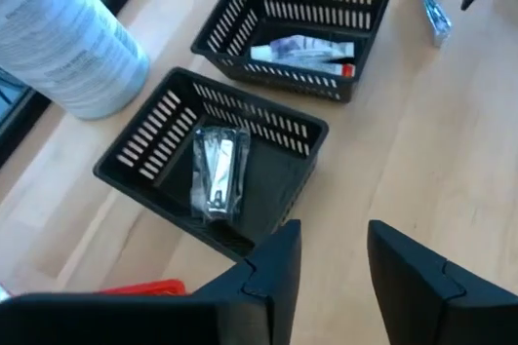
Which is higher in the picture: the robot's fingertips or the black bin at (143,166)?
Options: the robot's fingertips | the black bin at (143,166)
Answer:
the black bin at (143,166)
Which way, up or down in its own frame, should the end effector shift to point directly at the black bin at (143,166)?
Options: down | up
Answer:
down
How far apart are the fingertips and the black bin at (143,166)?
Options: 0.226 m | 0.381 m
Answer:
0.226 m
